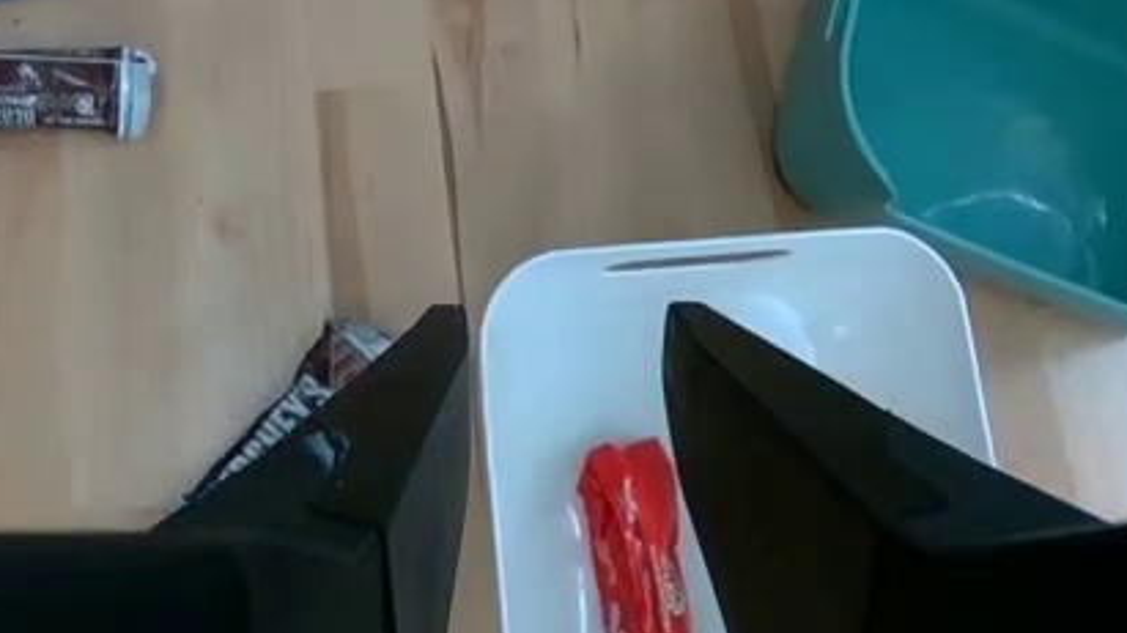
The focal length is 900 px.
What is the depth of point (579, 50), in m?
0.34
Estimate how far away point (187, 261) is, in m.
0.30
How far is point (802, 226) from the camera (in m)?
0.33
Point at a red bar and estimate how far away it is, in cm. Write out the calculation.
Position in the image: (640, 568)
Opposite edges: (596, 578), (677, 566)
Size in the image = √((677 - 596)² + (578 - 566)²) = 82 px
Physical size ≈ 2.6 cm
Depth = focal length · physical size / size in the image = 900 · 2.6 / 82 = 28.5 cm
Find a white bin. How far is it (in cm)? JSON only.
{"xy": [840, 316], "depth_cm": 30.2}
